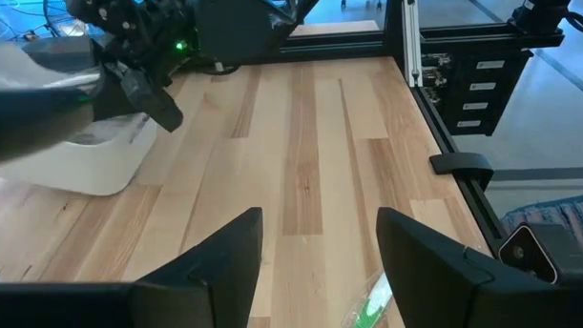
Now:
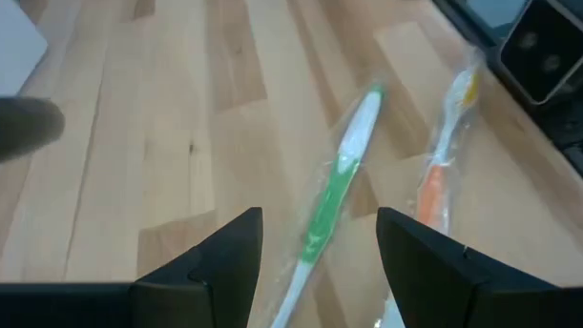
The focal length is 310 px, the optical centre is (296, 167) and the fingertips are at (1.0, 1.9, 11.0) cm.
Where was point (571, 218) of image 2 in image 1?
out of view
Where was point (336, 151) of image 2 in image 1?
[367, 296]
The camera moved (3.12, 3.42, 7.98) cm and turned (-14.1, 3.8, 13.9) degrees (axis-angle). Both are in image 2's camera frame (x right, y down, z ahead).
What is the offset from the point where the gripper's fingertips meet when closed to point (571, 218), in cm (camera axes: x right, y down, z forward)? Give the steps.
Same point in image 1: out of view, so can't triangulate
Depth by eye ≈ 14.3 cm
Right of the camera = (x − centre x) × depth ÷ focal length = (571 − 296) × 14.3 ÷ 310 = 12.7 cm
Down from the camera = (y − centre y) × depth ÷ focal length = (218 − 167) × 14.3 ÷ 310 = 2.4 cm
Offset = (right, down, depth) − fingertips = (12.7, 2.4, 14.3) − (1.0, 1.9, 11.0) = (11.7, 0.5, 3.3) cm
Would the fingertips close on that exact spot? no
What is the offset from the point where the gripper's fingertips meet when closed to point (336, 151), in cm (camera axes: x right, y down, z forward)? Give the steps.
Same point in image 1: (367, 296)
Lens distortion: small
Without the rotation = (367, 296) rotated by (14.1, -3.8, -13.9) degrees = (360, 196)
Parallax in y = 196 − 151 = 45 px
Pixels from centre = 196 − 167 = 29 px
Depth = (focal length × move down − pixels from centre × move ahead) ÷ parallax = (310 × 3.42 − 29 × 7.98) ÷ 45 = (1060.2 − 231.42) ÷ 45 = 828.78 ÷ 45 = 18.4 cm
Right of the camera = (x − centre x) × depth ÷ focal length = (336 − 296) × 18.4 ÷ 310 = 2.4 cm
Down from the camera = (y − centre y) × depth ÷ focal length = (151 − 167) × 18.4 ÷ 310 = -0.9 cm
Offset = (right, down, depth) − fingertips = (2.4, -0.9, 18.4) − (1.0, 1.9, 11.0) = (1.4, -2.8, 7.4) cm
Would the fingertips close on that exact spot? no
